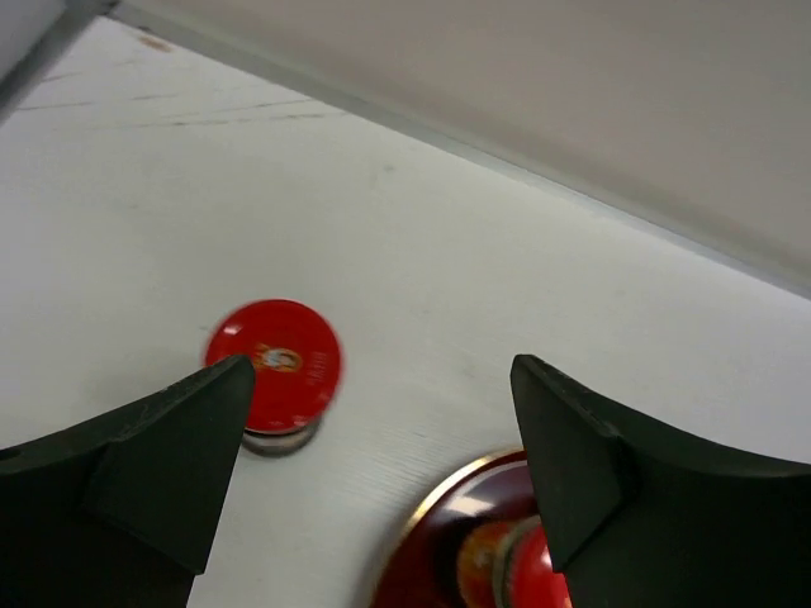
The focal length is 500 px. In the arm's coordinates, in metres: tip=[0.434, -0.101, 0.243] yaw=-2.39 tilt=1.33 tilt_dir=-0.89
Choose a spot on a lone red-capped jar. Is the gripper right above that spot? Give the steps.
Lone red-capped jar: at (274, 367)
Spot straight below the gripper: (306, 467)
Gap right in the picture ≈ -0.031 m
Gap up in the picture ≈ 0.027 m
Picture right, in the arm's axes = (cos(yaw), sin(yaw)) = (cos(-2.39), sin(-2.39)) = (-0.731, -0.683)
Picture up, in the arm's axes = (-sin(yaw), cos(yaw)) = (0.683, -0.731)
Move = gap right × picture right + gap up × picture up = -0.031 × (-0.731, -0.683) + 0.027 × (0.683, -0.731) = (0.041, 0.001) m
Target = tip + move = (0.434, -0.101) + (0.041, 0.001) = (0.475, -0.100) m
Distance to move = √(0.041² + 0.001²) = 0.041 m
Lined up (within 0.02 m)? 0.041 ≥ 0.02, so no
